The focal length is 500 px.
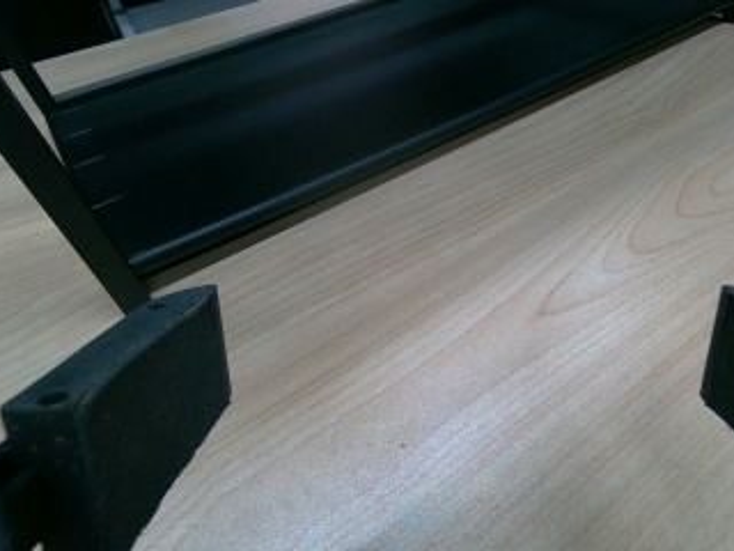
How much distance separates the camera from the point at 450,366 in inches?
7.60

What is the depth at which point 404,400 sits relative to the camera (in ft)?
0.606

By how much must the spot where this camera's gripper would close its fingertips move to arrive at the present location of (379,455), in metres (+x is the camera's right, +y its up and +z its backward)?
(-0.015, -0.054, -0.058)

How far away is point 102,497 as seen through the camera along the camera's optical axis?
2.52 inches

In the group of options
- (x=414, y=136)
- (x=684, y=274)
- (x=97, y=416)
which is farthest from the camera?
(x=414, y=136)

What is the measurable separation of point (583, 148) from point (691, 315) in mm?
142

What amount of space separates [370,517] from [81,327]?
16.5 centimetres

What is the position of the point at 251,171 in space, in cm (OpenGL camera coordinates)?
(-6.6, 6.1, -29.7)

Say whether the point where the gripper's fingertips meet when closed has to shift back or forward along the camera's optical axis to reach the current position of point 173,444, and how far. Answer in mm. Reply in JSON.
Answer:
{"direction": "back", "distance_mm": 33}

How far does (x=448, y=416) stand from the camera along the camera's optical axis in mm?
177

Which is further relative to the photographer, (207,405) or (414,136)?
(414,136)

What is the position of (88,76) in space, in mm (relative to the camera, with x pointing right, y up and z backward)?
(-257, 185, -486)

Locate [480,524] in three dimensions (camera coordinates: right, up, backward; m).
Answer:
(0.035, -0.075, -0.148)

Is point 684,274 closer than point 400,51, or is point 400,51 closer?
point 684,274

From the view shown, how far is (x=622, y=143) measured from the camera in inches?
11.64

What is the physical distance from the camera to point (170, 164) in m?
0.314

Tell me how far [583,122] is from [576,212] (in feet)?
0.342

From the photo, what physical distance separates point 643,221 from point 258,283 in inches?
7.63

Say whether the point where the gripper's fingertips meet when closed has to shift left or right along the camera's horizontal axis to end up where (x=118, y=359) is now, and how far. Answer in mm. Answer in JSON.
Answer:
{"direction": "left", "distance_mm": 53}

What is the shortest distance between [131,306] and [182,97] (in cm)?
22.4

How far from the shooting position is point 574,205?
0.256 m

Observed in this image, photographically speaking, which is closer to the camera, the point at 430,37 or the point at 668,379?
the point at 668,379

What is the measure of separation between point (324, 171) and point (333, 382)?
0.137 m

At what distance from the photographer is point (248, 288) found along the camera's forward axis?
244mm

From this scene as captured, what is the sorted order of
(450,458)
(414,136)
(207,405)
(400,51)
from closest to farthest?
(207,405)
(450,458)
(414,136)
(400,51)

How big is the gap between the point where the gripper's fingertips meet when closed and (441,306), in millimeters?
106

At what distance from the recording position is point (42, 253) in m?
0.290
